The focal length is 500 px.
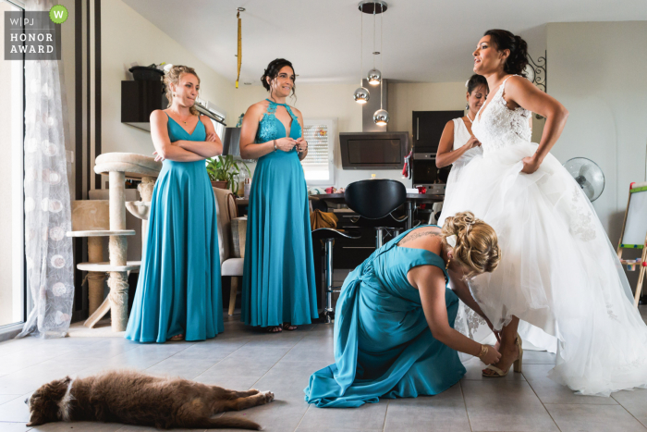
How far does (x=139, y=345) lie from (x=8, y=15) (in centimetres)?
247

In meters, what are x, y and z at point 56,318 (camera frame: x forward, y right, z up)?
(3.28, -1.74, -0.67)

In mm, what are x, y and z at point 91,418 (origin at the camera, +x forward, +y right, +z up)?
(1759, -815, -710)

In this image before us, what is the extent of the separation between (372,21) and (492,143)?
3595mm

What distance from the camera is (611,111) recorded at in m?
5.60

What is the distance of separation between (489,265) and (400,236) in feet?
1.34

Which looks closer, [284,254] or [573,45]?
[284,254]

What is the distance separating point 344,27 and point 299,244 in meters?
3.35

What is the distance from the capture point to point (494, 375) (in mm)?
2230

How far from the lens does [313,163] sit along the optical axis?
26.6ft

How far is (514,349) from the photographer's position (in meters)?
2.21

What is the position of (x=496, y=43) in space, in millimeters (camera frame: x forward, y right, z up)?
(2361, 816, 814)

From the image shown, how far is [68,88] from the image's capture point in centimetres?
389

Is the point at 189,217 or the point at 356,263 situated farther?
the point at 356,263

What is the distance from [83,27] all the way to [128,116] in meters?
0.88

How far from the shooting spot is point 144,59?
534cm

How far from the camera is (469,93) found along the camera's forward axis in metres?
3.16

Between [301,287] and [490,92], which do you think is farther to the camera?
[301,287]

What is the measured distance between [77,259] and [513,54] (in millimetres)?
3404

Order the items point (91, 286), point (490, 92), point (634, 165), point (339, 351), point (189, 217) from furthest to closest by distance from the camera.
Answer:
point (634, 165) > point (91, 286) > point (189, 217) > point (490, 92) > point (339, 351)

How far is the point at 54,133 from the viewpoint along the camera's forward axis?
340 cm

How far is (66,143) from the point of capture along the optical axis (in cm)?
368

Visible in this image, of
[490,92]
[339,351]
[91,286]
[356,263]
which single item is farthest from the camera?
[356,263]
